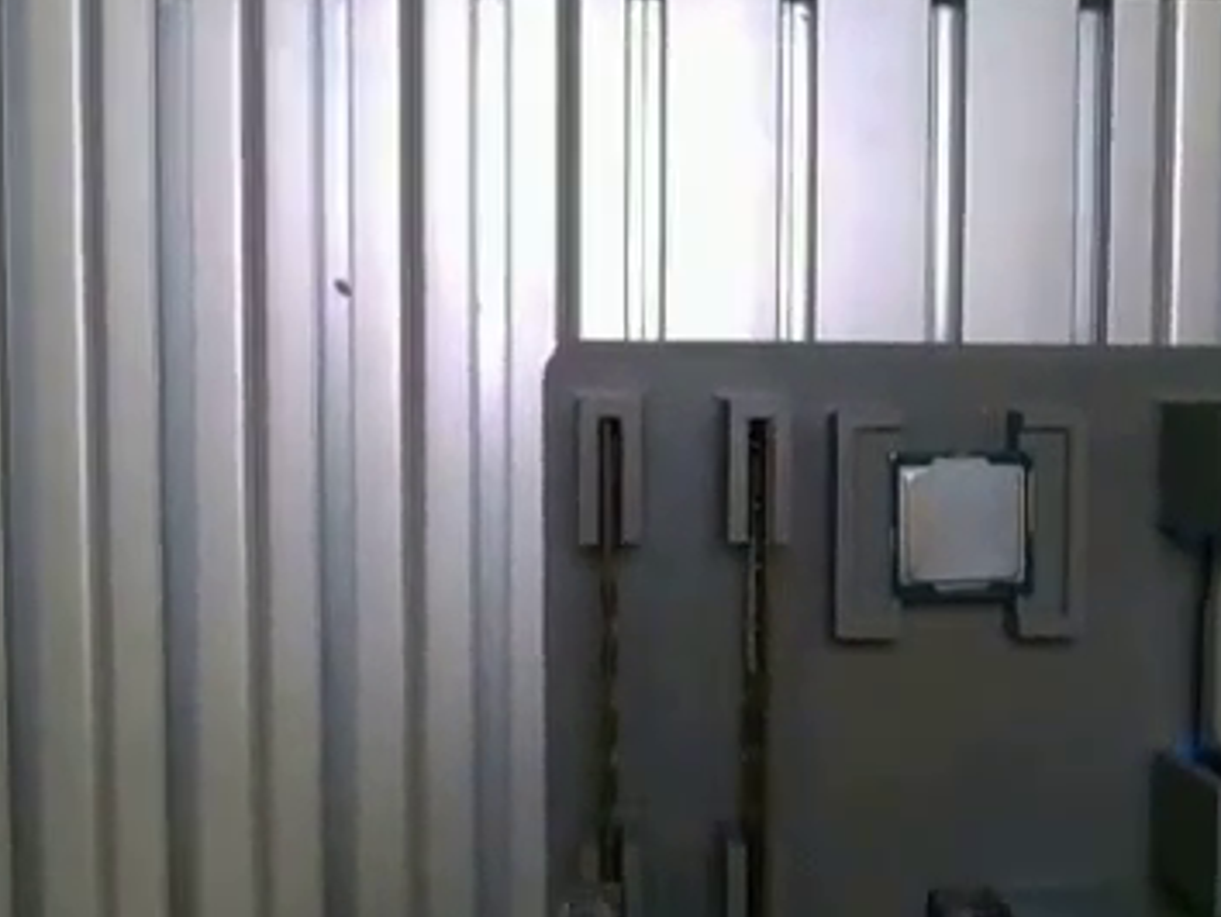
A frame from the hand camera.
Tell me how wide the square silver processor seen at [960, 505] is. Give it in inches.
1.3
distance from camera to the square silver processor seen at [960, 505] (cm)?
34.0
